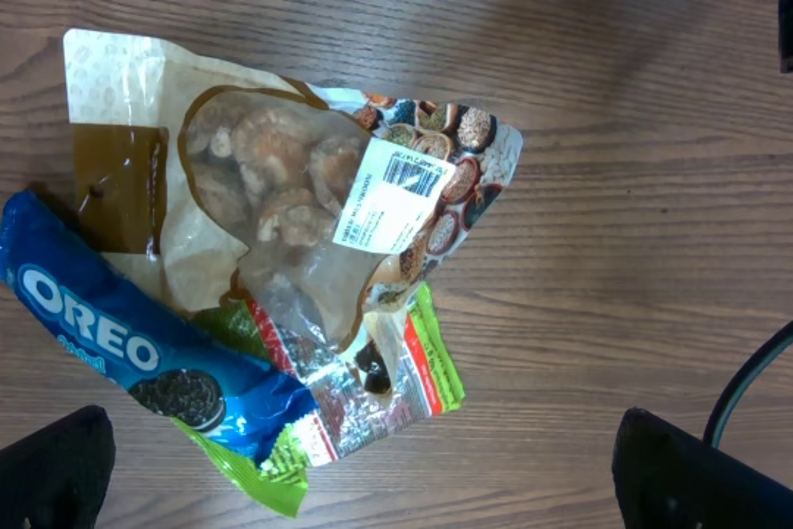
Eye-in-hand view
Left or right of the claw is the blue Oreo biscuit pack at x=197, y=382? left
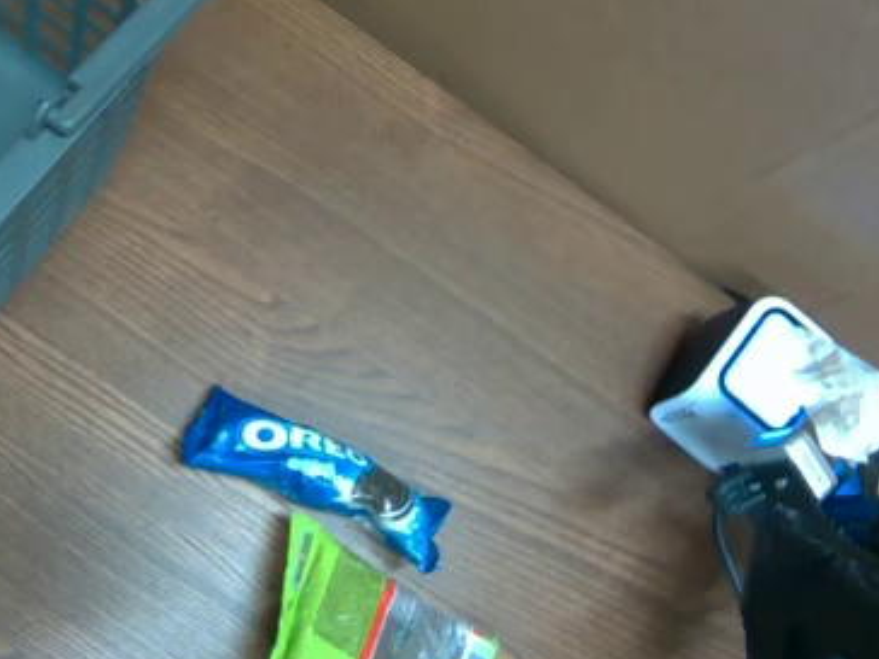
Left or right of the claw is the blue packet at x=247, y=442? left
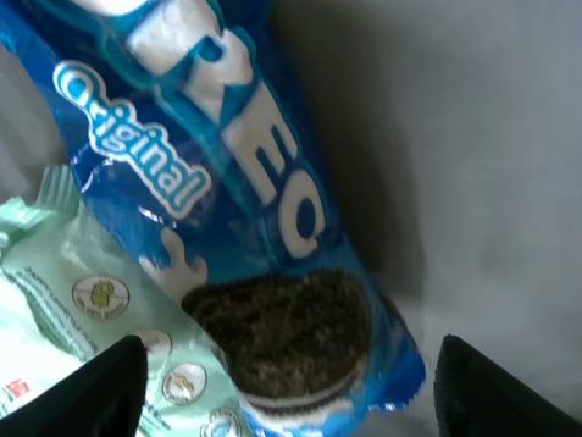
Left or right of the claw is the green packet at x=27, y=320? left
